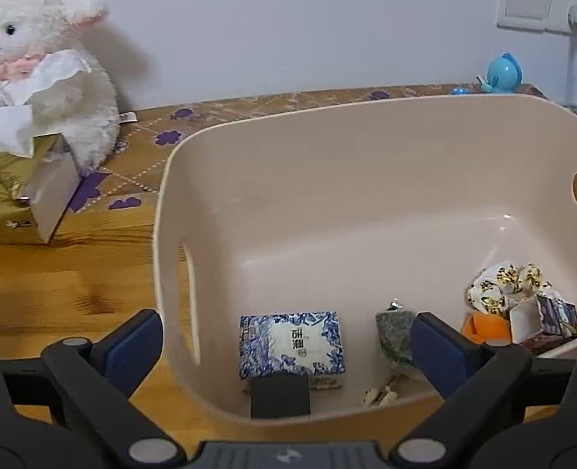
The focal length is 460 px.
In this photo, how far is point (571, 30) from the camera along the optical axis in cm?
53.7

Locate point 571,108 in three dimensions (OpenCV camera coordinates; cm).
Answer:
(46.9, -20.1, 63.0)

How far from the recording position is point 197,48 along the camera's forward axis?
51.2cm

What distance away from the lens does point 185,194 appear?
272mm

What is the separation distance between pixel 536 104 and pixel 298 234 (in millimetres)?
214

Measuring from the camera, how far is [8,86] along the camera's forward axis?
376mm

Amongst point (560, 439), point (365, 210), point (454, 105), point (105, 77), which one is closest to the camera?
point (560, 439)

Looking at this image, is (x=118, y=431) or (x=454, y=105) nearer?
(x=118, y=431)

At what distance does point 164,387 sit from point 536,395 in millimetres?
243

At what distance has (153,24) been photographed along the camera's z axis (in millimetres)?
480

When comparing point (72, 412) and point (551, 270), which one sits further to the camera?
point (551, 270)

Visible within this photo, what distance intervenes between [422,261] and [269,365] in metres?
0.151

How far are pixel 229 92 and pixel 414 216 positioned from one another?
31.1 cm

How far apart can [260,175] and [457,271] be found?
16.6cm

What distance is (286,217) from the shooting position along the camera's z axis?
0.340 meters

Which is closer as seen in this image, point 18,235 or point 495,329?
point 495,329

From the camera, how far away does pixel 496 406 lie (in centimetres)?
7.3

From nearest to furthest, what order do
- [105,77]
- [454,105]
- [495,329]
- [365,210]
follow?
[495,329]
[454,105]
[365,210]
[105,77]

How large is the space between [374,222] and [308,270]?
0.067m

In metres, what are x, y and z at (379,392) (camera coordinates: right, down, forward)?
(0.055, 0.098, 0.266)

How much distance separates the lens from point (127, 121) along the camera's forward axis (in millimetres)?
526

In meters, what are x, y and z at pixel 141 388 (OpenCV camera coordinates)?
(-0.095, 0.102, 0.277)

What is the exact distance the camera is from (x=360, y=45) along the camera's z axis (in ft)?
1.759
